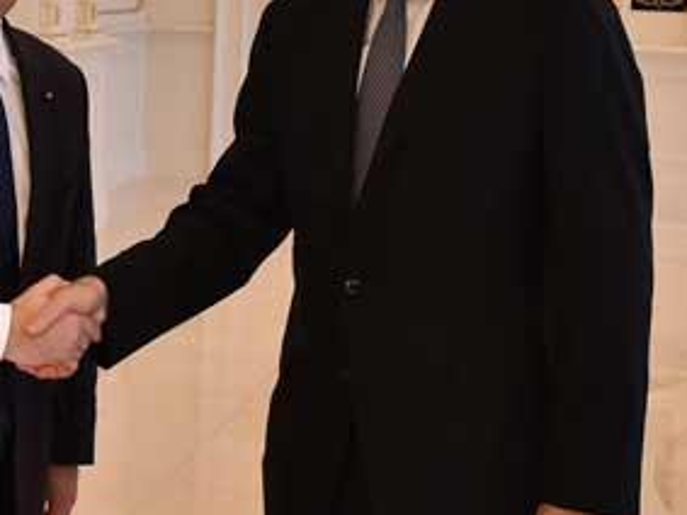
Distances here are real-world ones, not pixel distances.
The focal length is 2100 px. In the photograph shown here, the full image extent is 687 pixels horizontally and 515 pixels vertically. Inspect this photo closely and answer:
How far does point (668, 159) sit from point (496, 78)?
9363 millimetres

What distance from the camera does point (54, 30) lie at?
972 cm

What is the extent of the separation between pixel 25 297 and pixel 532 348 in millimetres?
580

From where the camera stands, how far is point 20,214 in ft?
7.94

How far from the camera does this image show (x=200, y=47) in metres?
12.0

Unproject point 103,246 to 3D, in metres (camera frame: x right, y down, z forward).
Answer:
(-1.12, -0.05, 9.78)

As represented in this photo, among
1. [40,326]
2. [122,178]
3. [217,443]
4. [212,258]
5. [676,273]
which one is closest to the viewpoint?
[40,326]

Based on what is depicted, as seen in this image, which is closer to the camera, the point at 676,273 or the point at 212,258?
the point at 212,258

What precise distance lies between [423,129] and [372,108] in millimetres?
99

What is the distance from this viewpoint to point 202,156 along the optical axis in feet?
40.0

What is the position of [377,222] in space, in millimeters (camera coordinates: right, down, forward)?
(39, -40, 2411)

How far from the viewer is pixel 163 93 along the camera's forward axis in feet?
39.8

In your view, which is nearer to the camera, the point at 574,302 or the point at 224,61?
the point at 574,302

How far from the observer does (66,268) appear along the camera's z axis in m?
2.49

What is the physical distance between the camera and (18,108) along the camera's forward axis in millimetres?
2431

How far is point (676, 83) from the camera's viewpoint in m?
11.5

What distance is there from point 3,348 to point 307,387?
15.9 inches

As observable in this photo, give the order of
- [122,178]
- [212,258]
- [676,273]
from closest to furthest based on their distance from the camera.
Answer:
[212,258]
[676,273]
[122,178]

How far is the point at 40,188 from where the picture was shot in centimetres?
242

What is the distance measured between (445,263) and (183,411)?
14.0 feet

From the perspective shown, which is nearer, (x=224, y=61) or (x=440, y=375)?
(x=440, y=375)

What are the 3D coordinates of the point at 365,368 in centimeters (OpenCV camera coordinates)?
(2, 13, 241)

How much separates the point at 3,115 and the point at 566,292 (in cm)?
67
